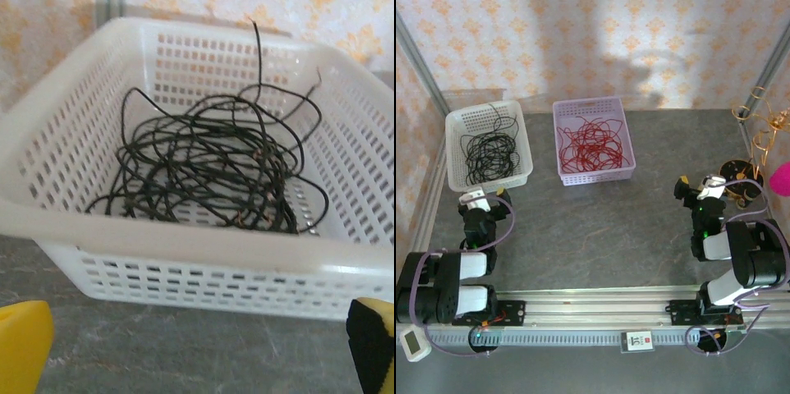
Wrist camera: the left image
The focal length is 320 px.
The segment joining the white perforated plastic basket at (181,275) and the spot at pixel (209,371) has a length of 6.8 centimetres.
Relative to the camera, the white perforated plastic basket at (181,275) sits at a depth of 15.5 centimetres.
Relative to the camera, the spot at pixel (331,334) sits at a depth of 20.8 centimetres.
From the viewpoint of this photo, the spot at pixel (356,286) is 15.7 centimetres away.
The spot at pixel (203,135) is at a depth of 36.3 centimetres.
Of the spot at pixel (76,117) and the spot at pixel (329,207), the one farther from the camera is the spot at pixel (329,207).
